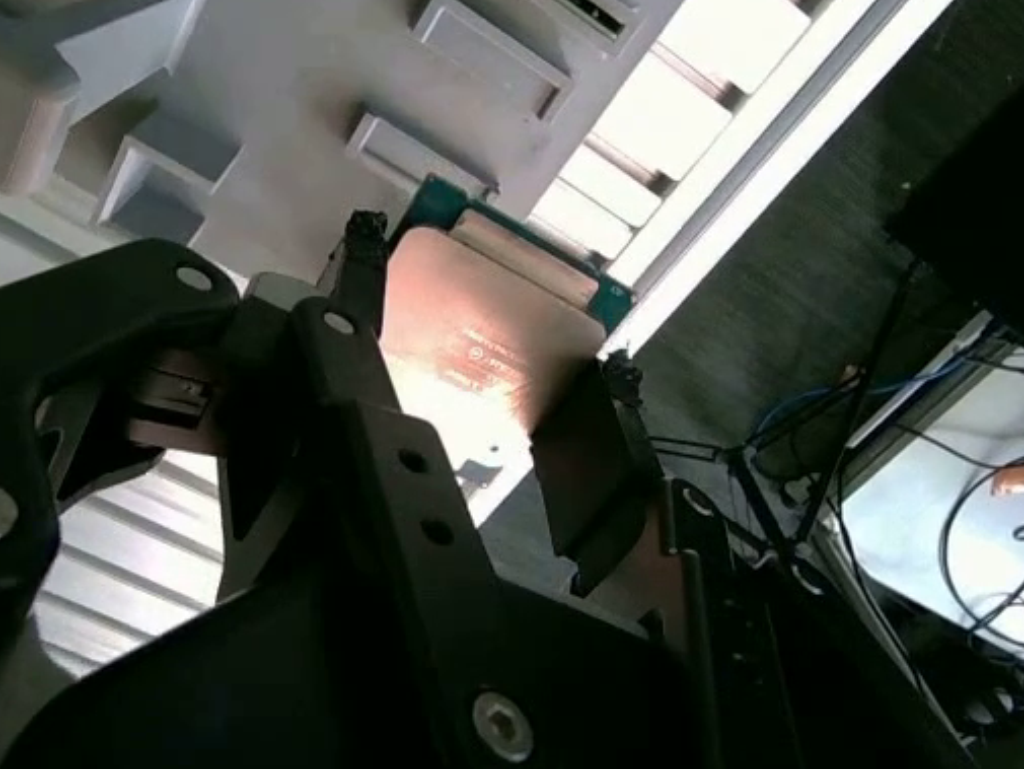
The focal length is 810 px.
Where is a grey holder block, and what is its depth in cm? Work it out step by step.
Position in the image: (451, 27)
Edges: (424, 11), (560, 104)
Apparent size = √((560 - 424)² + (104 - 11)²) = 165 px
Physical size ≈ 5.6 cm
Depth = focal length · physical size / apparent size = 810 · 5.6 / 165 = 27.5 cm
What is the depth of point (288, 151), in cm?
30.5
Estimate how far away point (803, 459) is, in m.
1.369
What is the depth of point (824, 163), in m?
1.152
